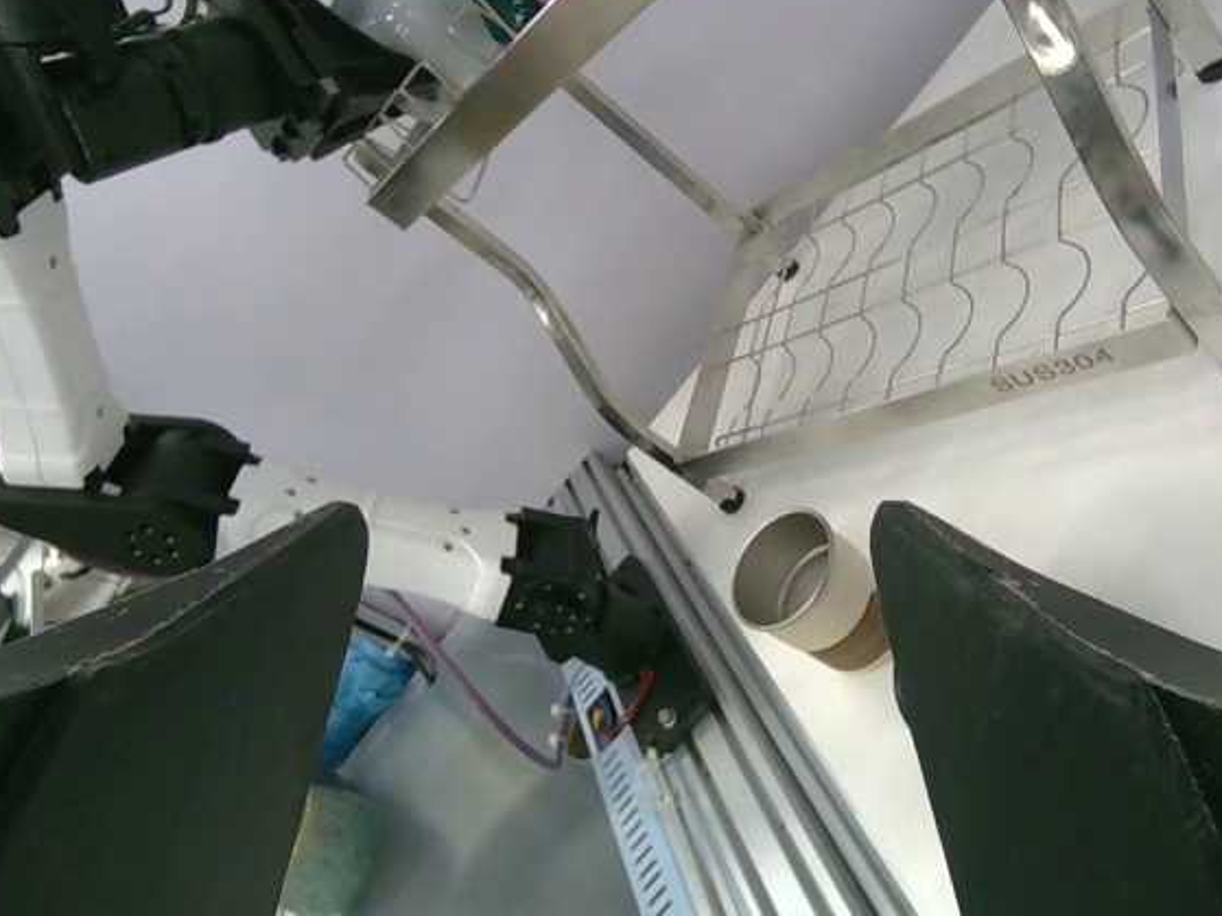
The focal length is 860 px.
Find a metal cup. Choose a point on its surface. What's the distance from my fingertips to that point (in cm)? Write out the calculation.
Where the fingertips would meet: at (616, 515), depth ≈ 14.9 cm
Metal cup: at (777, 589), depth ≈ 54.4 cm
Forward = object depth - fingertip depth = 54.4 - 14.9 = 39.5 cm
Right of the fingertips ≈ 9.2 cm
Down from the fingertips ≈ 10.1 cm
Distance = √(forward² + right² + down²) = √(39.5² + 9.2² + 10.1²) = 41.8 cm
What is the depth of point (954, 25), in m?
0.893
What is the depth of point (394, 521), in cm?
57.3
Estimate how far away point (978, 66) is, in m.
0.796
